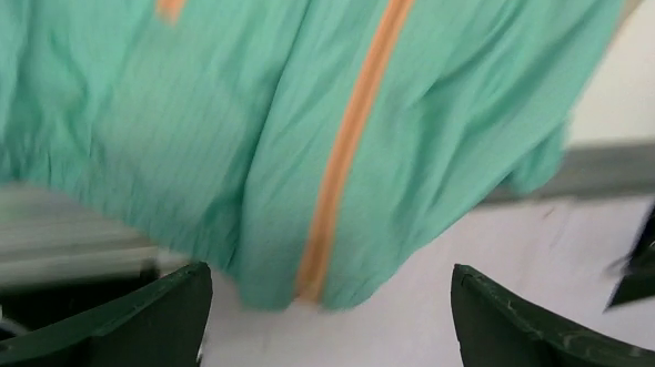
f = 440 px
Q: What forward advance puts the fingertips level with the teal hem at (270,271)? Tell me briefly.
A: Around 5.9 cm to go.
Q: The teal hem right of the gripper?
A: no
